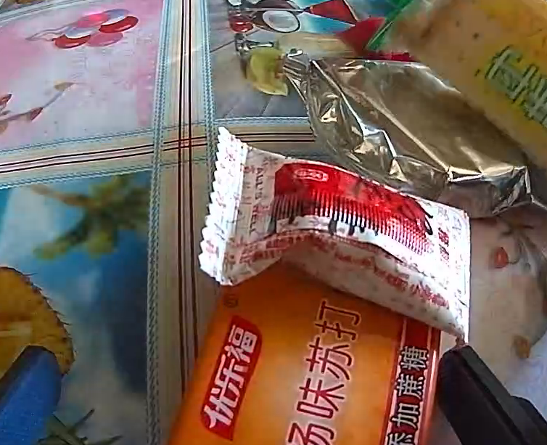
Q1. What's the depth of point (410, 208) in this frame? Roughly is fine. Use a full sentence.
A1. Measured from the camera, point (410, 208) is 10 cm away.

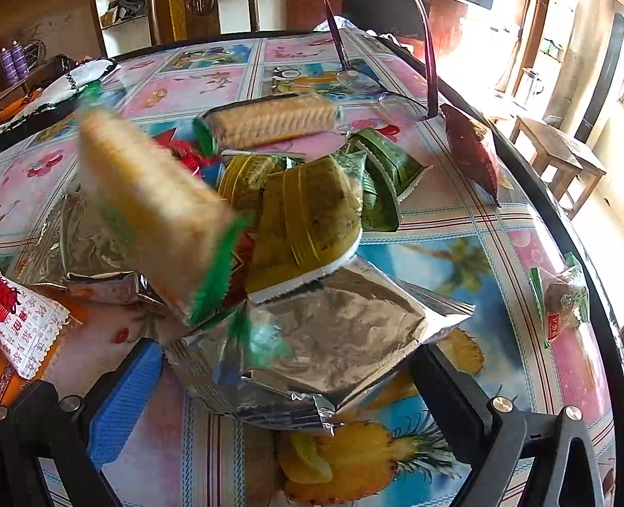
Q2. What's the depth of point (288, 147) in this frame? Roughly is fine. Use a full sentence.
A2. Measured from the camera, point (288, 147) is 20 cm away.

